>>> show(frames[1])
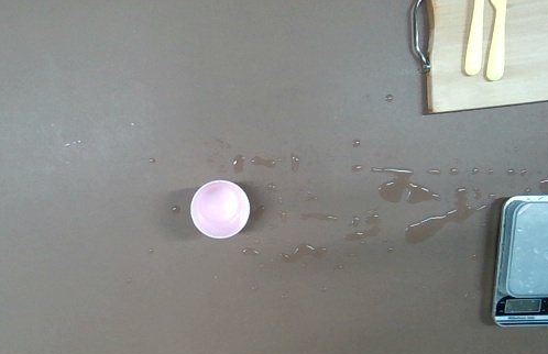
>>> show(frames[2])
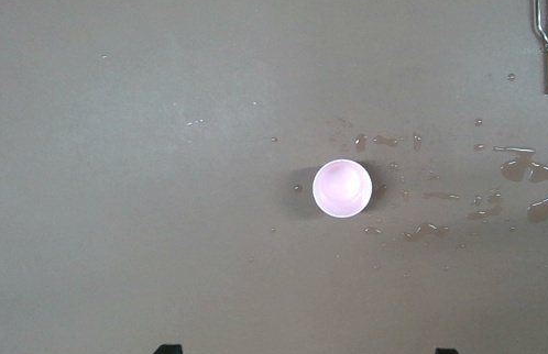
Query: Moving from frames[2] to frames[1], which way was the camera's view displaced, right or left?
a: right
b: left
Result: a
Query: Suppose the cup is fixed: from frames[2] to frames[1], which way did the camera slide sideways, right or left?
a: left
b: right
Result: b
